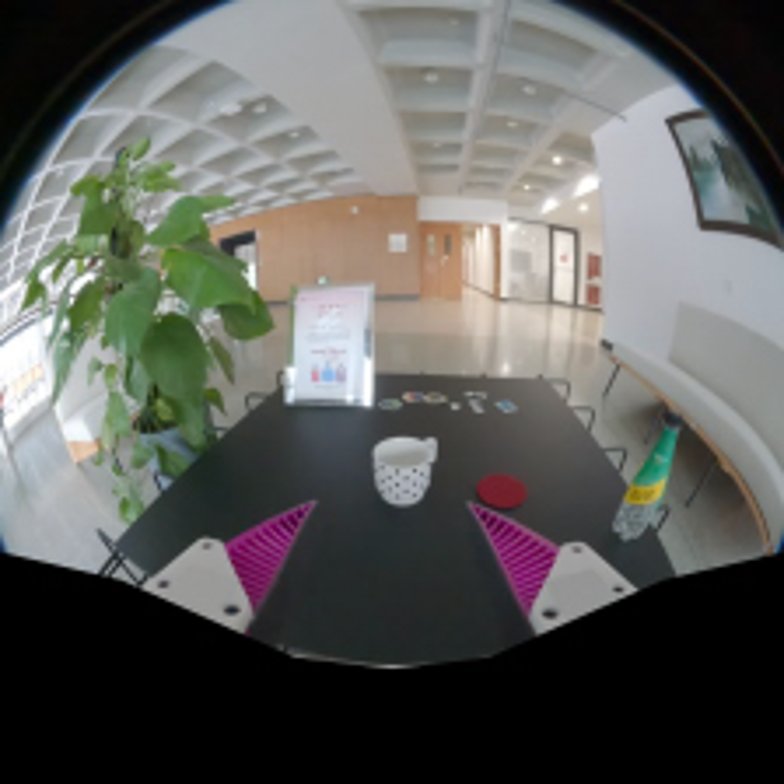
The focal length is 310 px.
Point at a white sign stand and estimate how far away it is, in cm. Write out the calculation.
Pixel: (334, 344)
Edge pixels: (329, 288), (329, 400)
Span in pixels = 400 - 288 = 112 px
True span: about 30.9 cm
Distance from the camera = focal length * true span / span in pixels = 310 * 30.9 / 112 = 85.5 cm
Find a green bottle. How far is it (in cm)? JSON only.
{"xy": [645, 481], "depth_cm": 29.3}
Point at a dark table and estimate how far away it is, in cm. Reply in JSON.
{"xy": [351, 579], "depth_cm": 32.5}
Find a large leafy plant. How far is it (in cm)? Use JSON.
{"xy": [141, 299], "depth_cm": 37.7}
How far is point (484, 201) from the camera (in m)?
6.054
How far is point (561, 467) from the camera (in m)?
0.526
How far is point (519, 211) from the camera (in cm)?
580.7
